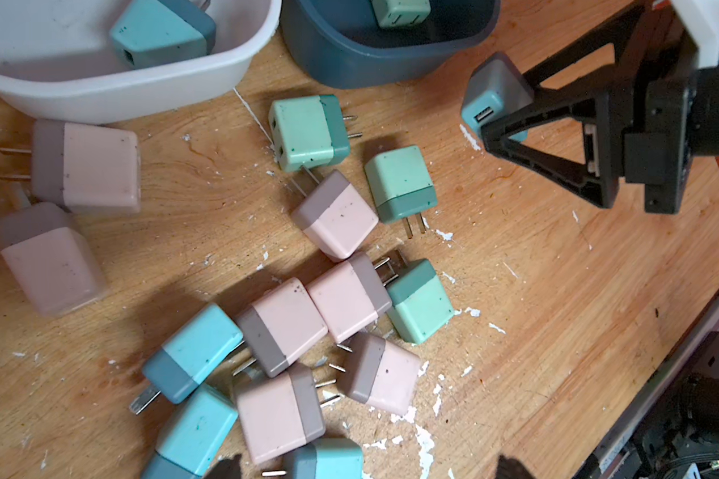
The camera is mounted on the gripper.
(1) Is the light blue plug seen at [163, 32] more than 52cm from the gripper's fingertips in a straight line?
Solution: nope
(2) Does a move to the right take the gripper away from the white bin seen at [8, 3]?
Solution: yep
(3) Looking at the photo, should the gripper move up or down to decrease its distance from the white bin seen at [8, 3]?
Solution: up
